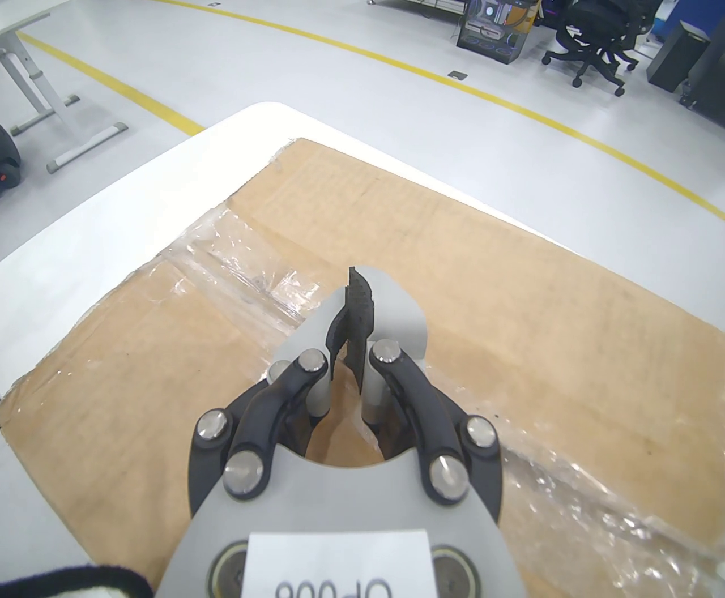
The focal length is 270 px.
> Estimate the extra distance from the camera to pixel (x=540, y=90) compared with pixel (x=381, y=208). Use m. A rough figure will do. Digits only.
1.6
> Estimate the extra distance from the camera to pixel (x=110, y=42) compared with pixel (x=336, y=189). Use m. A rough figure will do. Digits only.
2.0
> Estimate the extra distance from the camera to pixel (x=345, y=16) compared with pixel (x=355, y=82). Use m. A rough figure will do. Digits only.
0.6
> What's the as-the-crow-flies distance from pixel (x=79, y=21) to pixel (x=345, y=16) (m)? A rough figure will do. Digits only.
3.1
